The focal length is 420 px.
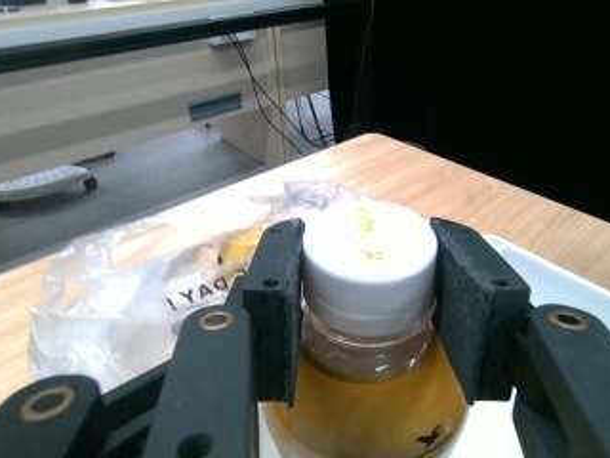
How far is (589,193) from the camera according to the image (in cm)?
120.6

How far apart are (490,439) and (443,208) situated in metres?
0.295

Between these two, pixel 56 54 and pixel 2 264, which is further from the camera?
pixel 2 264

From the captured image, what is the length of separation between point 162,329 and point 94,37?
92.5cm

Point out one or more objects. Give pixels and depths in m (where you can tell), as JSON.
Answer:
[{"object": "bottle", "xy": [366, 380], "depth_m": 0.081}, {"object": "white cap", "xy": [370, 250]}]

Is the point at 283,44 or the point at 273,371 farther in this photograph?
the point at 283,44

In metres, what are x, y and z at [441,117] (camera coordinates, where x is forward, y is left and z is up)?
(1.570, -0.526, 0.429)

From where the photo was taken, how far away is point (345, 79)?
1.509 metres

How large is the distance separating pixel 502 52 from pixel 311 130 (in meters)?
0.913

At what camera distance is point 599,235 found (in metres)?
0.450

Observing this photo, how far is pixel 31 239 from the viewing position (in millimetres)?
1599

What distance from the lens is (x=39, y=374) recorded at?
25.3 cm

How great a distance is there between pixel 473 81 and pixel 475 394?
152.6 centimetres

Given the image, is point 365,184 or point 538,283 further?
point 365,184

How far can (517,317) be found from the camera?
6.7cm

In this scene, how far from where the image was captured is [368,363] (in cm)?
8.1

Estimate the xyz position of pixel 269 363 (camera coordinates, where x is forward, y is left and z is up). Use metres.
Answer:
(0.073, 0.006, -0.024)

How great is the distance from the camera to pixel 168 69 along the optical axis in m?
1.417
